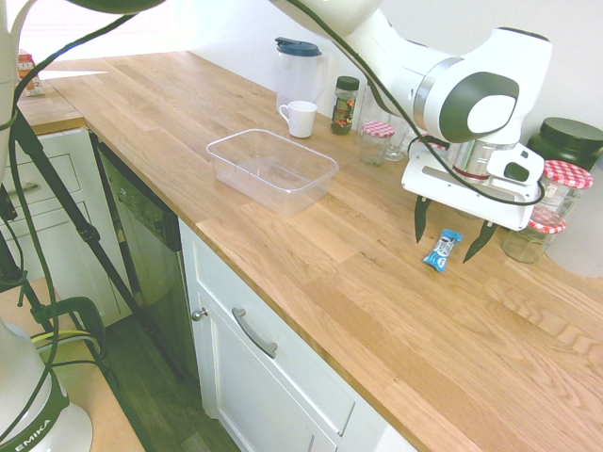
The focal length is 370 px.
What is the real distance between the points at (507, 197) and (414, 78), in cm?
22.6
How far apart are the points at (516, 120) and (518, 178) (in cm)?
7.7
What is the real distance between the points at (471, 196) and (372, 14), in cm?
34.2
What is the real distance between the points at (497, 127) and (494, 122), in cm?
1.0
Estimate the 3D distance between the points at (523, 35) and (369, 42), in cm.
17.3
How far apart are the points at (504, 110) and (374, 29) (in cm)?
17.9
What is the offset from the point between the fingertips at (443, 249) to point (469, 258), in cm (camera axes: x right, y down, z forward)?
3.1, 1.4, -3.5
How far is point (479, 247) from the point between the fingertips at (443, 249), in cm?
6.6
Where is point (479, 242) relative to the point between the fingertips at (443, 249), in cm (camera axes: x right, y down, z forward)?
3.6, -1.4, -5.7
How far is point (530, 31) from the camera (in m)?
0.425
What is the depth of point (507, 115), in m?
0.434
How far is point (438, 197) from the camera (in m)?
0.591
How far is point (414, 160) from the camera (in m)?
0.588
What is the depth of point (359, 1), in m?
0.289
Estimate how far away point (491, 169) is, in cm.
50.4
